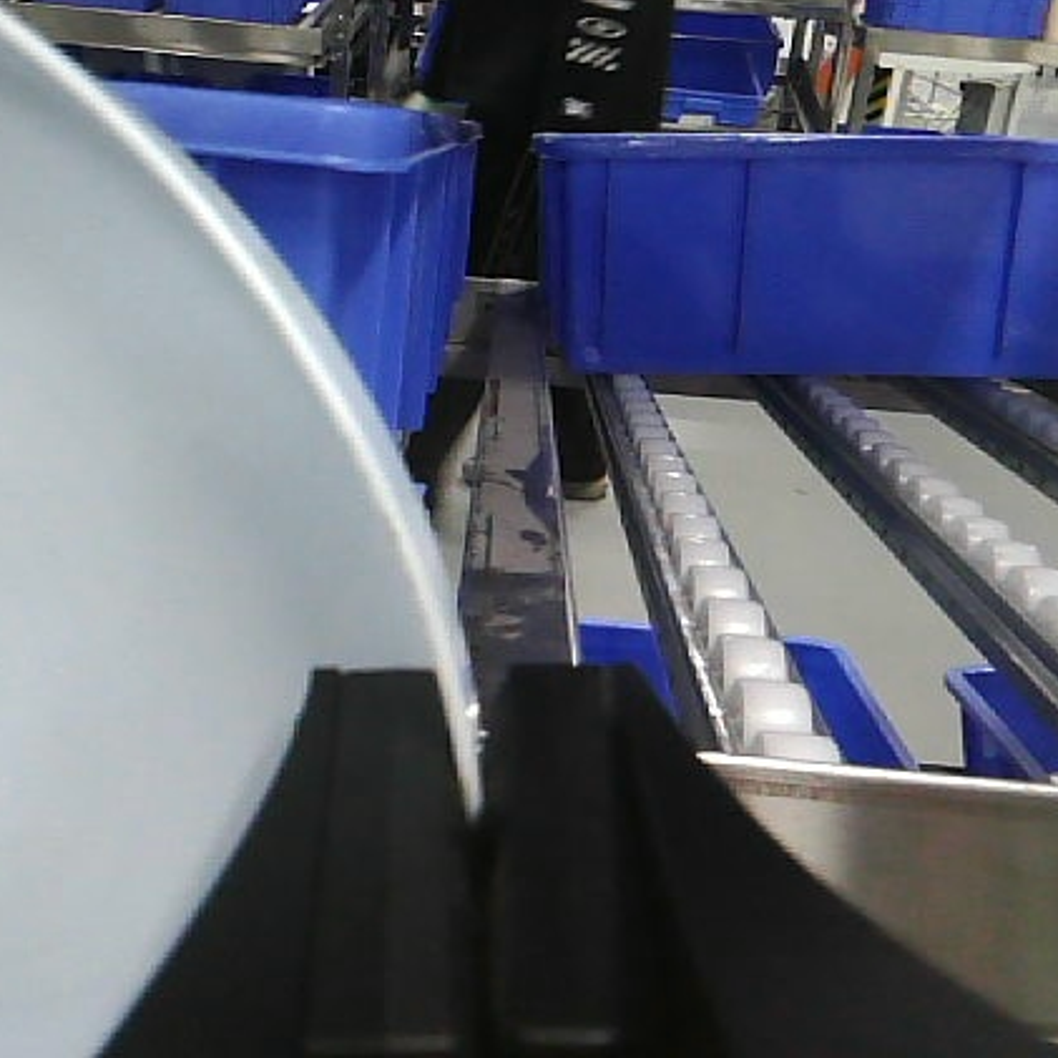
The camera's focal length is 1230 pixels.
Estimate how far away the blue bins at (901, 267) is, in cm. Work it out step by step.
Actual size: about 18.3 cm
Edges: (900, 375), (904, 133)
Size in pixels = sqrt((904 - 900)^2 + (375 - 133)^2) = 242 px
Distance from the camera = focal length * actual size / size in pixels = 1230 * 18.3 / 242 = 93.0 cm
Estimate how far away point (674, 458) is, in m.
0.689
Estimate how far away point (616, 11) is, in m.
1.446
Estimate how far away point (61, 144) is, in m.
0.136
